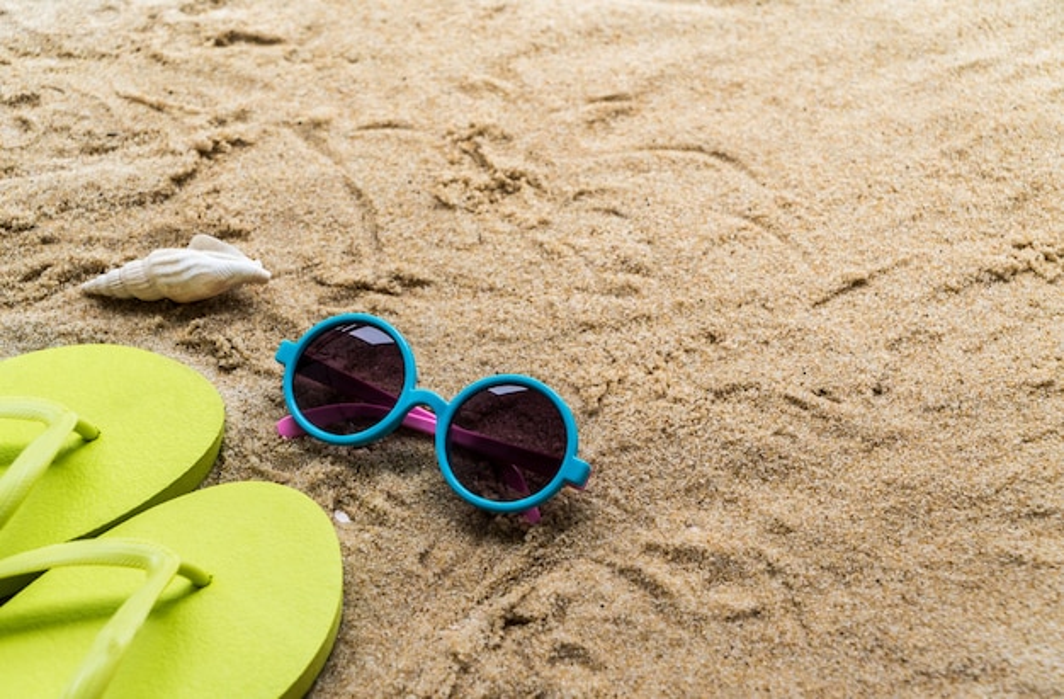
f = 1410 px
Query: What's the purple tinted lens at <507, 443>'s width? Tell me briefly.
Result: Maybe 4.9 centimeters.
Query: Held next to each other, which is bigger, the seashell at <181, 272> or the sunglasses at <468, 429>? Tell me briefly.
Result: The sunglasses, I'd say.
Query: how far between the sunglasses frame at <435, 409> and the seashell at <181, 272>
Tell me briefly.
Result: Best guess: 13.4 centimeters.
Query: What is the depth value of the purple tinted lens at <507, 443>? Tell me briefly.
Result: Approximately 56.6 centimeters.
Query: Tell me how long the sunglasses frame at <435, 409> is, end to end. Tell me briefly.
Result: Roughly 13.6 centimeters.
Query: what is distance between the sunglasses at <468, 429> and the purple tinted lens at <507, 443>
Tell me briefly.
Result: My estimate is 1.7 centimeters.
